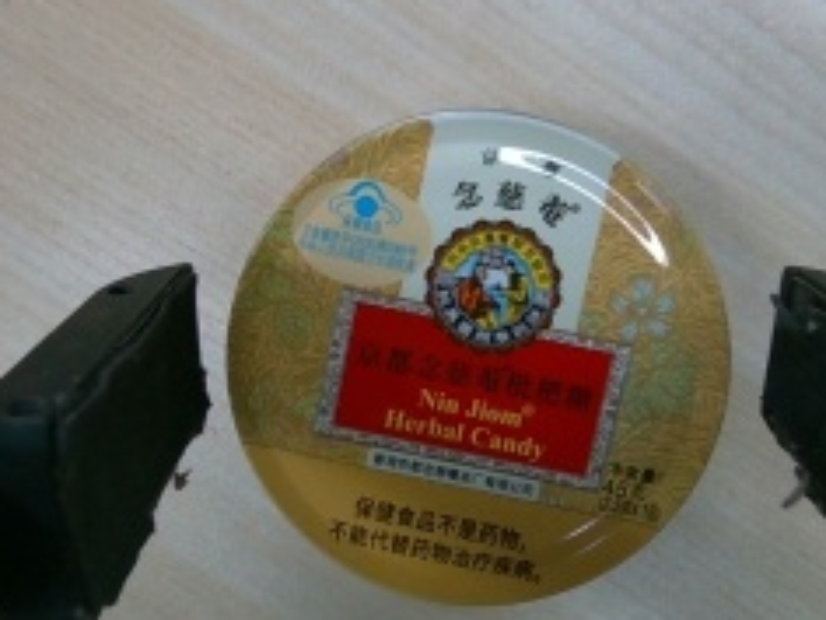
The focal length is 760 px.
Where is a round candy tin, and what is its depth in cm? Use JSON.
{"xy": [481, 352], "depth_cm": 10.5}
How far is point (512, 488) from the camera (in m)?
0.11
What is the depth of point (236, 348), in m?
0.09
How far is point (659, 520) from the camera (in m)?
0.10
